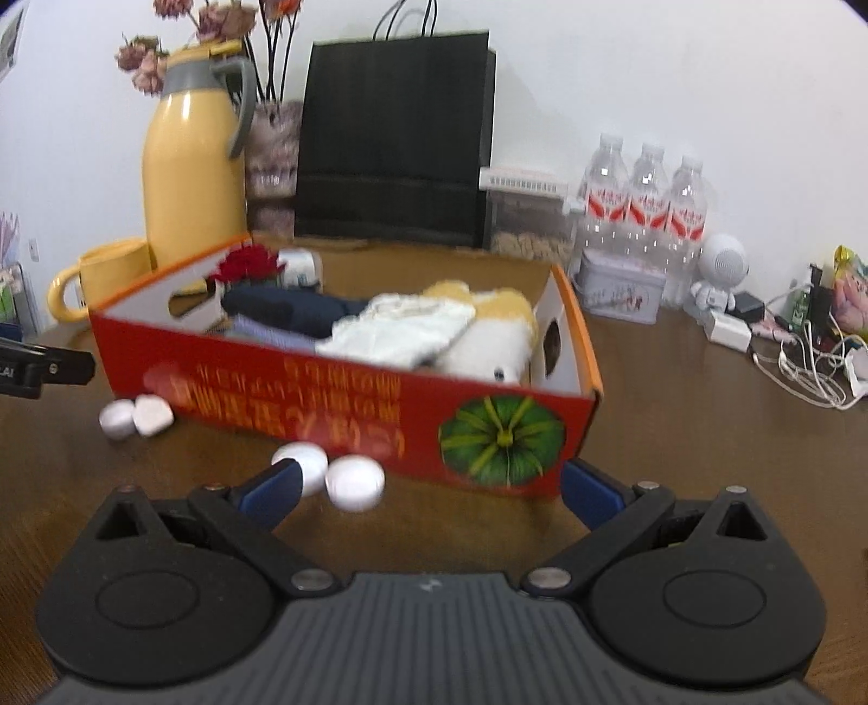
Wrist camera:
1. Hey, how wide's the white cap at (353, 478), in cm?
3.0 cm.
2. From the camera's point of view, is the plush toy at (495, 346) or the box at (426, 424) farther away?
The plush toy.
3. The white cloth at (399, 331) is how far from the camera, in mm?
244 mm.
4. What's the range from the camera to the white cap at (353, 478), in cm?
19.6 cm.
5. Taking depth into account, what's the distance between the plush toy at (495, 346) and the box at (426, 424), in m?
0.090 m.
